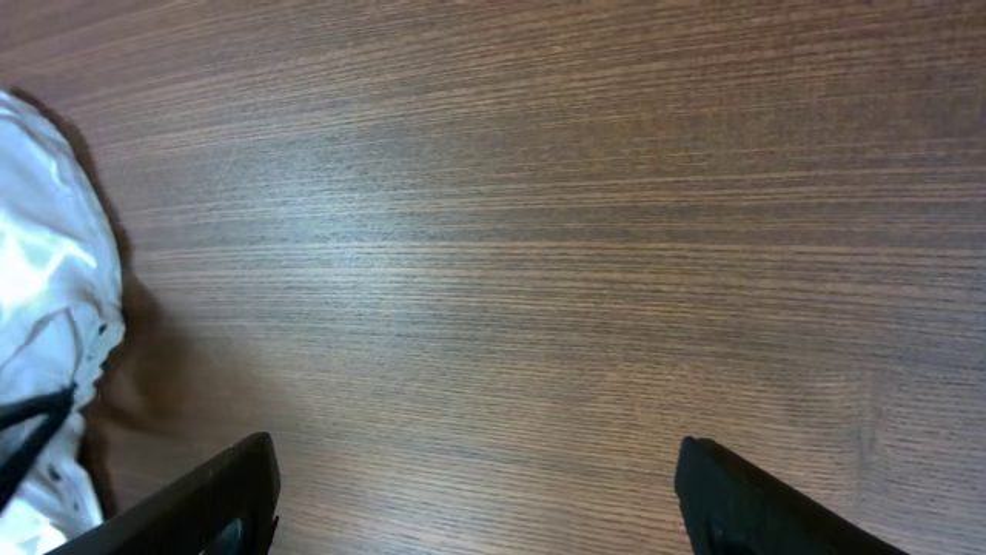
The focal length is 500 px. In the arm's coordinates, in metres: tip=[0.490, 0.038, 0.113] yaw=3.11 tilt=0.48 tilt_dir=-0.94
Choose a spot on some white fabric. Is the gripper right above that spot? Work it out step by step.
White fabric: at (59, 259)
Going straight down, the gripper lands at: (576, 344)
Offset right in the picture: about -0.306 m
Offset up in the picture: about 0.030 m
Picture right, in the arm's axes = (cos(yaw), sin(yaw)) = (cos(3.11), sin(3.11)) = (-1.000, 0.032)
Picture up, in the arm's axes = (-sin(yaw), cos(yaw)) = (-0.032, -1.000)
Move = offset right * picture right + offset up * picture up = -0.306 * (-1.000, 0.032) + 0.030 * (-0.032, -1.000) = (0.305, -0.040) m
New position = tip + move = (0.490, 0.038) + (0.305, -0.040) = (0.795, -0.002) m
Distance to move = sqrt(0.305^2 + (-0.040)^2) = 0.308 m
Lined up (within 0.02 m)? 0.308 >= 0.02, so no
